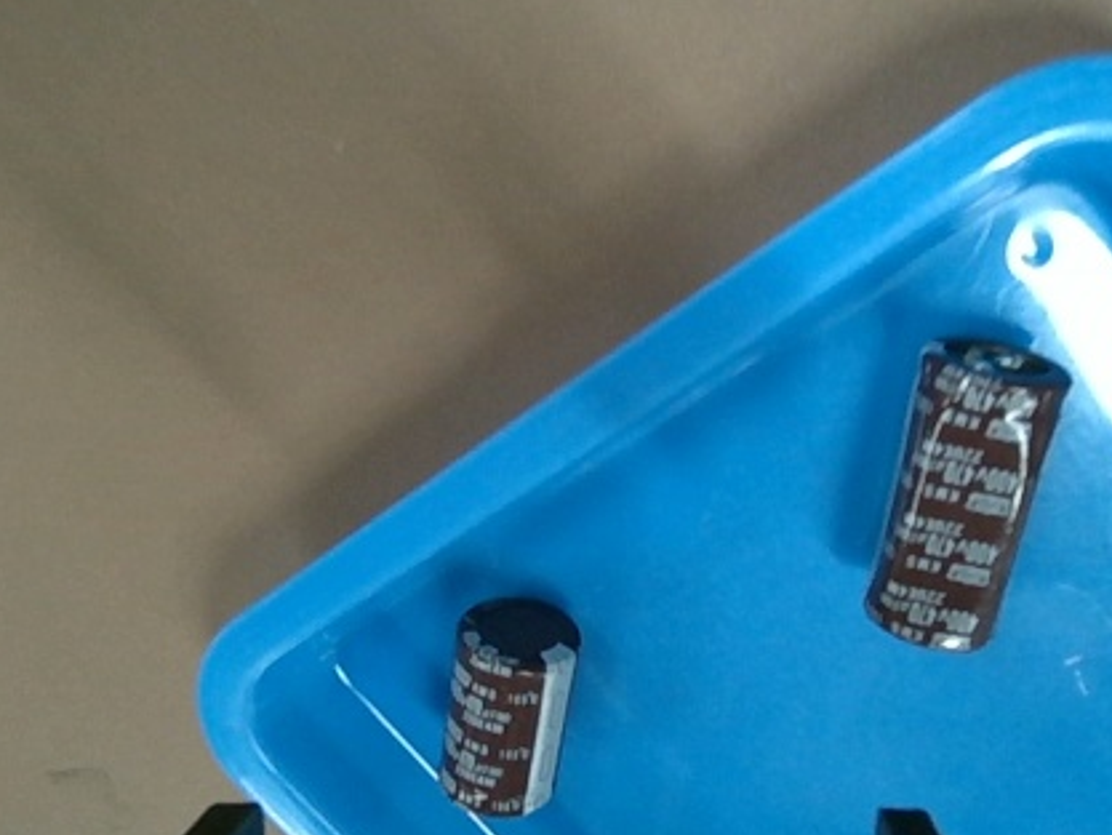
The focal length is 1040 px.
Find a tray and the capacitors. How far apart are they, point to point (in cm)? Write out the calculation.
Tray: at (705, 542), depth ~ 24.7 cm
Capacitors: at (508, 705), depth ~ 23.6 cm
Offset across the image ~ 5.8 cm
Depth offset = 24.7 - 23.6 = 1.1 cm
Distance = sqrt(offset across the image**2 + depth offset**2) = sqrt(5.8**2 + 1.1**2) = 5.9 cm
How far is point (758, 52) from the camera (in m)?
0.204
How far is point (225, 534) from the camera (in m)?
0.265
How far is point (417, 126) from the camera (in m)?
0.218
